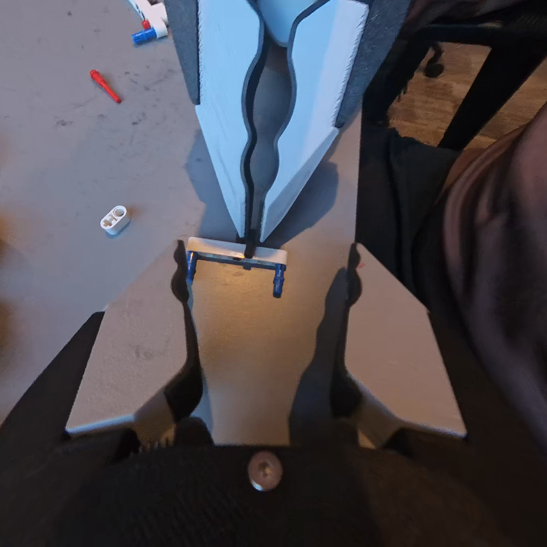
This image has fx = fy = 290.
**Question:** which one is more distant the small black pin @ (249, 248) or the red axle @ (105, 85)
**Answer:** the red axle

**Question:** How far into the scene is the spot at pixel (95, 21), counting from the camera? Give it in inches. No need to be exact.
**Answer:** around 8 inches

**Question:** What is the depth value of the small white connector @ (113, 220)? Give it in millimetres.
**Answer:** around 151 millimetres

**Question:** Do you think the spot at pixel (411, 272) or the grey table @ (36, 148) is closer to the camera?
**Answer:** the grey table @ (36, 148)

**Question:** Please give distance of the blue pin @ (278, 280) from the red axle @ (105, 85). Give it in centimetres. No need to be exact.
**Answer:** around 16 centimetres

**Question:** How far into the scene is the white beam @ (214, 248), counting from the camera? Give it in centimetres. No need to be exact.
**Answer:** around 16 centimetres

